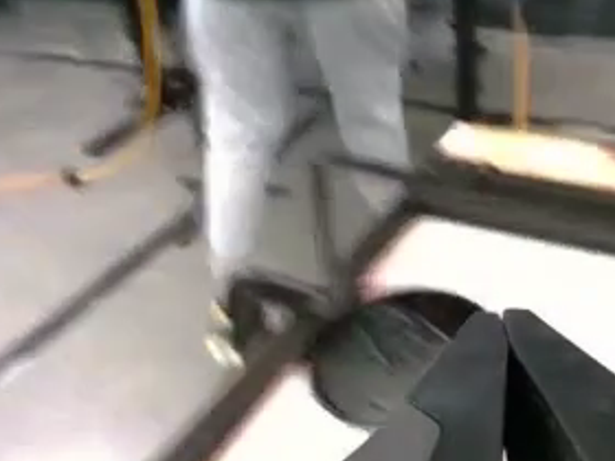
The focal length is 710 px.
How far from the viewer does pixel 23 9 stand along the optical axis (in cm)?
455.2

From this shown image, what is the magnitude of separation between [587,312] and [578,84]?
95.08 inches

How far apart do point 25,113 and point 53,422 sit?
1.926m

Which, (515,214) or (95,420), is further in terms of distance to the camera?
(95,420)

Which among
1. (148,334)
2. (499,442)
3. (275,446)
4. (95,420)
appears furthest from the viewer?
(148,334)

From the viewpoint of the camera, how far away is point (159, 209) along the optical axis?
2.401m

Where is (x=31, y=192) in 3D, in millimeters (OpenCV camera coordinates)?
(-930, -134, 2635)

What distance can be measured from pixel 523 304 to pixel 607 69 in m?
2.566

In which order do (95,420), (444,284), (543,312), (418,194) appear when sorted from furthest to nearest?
(95,420) → (418,194) → (444,284) → (543,312)

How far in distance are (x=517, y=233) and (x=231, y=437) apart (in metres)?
0.274

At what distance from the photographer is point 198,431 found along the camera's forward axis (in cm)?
43.1

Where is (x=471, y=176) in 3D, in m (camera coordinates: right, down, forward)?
(0.146, -0.048, 0.617)

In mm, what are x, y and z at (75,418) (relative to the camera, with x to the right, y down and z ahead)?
(-500, 414, 1682)

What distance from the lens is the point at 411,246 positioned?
565 mm

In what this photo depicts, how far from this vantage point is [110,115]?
3104 millimetres

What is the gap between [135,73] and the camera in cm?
349.9

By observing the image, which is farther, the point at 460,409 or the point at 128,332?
the point at 128,332

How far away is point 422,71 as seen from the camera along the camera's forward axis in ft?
9.967

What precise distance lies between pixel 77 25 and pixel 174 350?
290.9 centimetres

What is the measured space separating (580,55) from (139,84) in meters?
1.953

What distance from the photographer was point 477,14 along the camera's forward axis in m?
2.112

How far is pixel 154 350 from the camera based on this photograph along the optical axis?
1.829m
